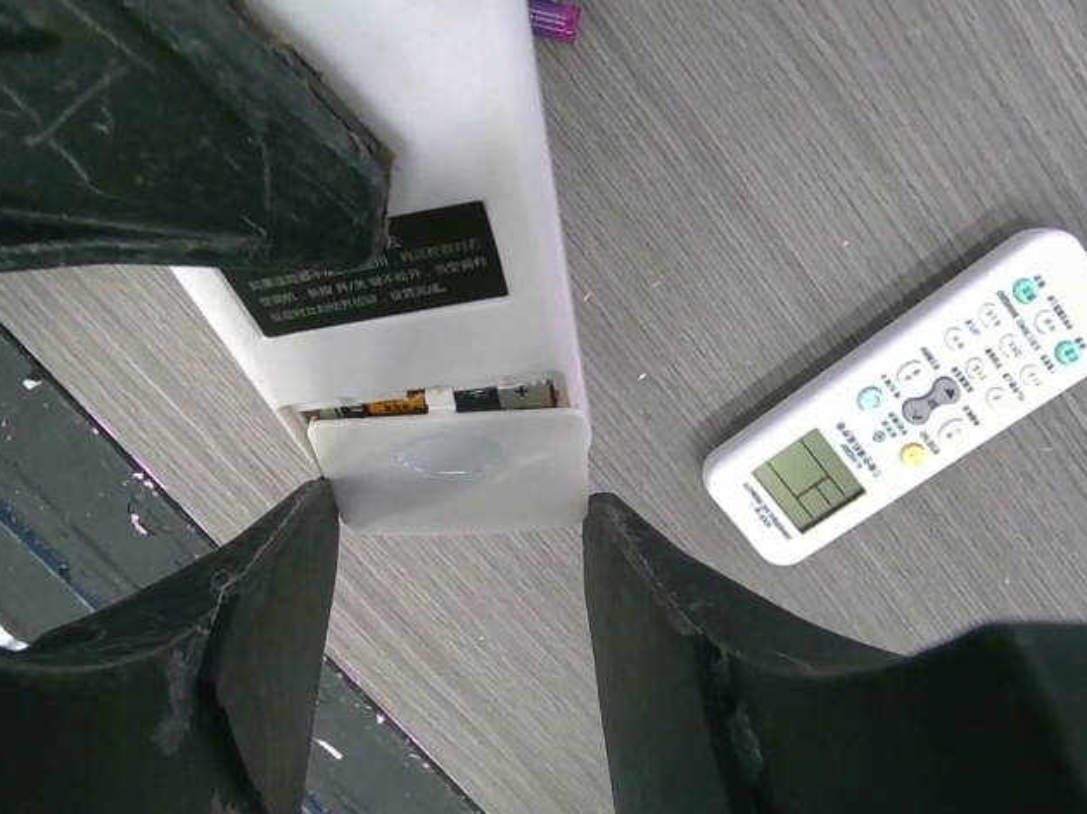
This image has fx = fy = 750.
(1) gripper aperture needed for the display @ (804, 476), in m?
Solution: About 0.025 m across.
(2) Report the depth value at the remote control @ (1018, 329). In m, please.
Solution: Maybe 0.228 m.
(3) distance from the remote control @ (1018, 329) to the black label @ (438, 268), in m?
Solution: Best guess: 0.216 m.
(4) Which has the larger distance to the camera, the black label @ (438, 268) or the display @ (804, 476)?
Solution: The display is further.
